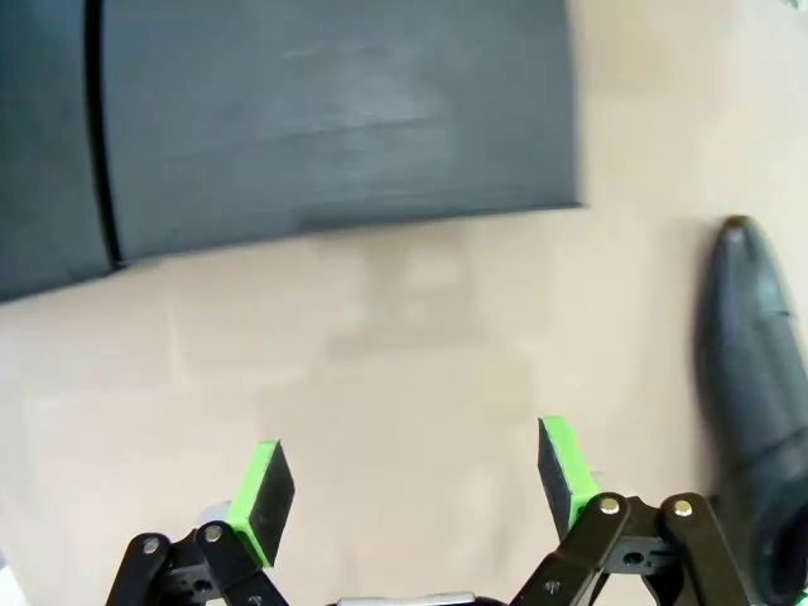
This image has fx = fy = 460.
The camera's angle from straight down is 3 deg.
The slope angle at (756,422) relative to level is 53 deg.
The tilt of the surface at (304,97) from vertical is 76 deg.
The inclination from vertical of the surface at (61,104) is 75 deg.
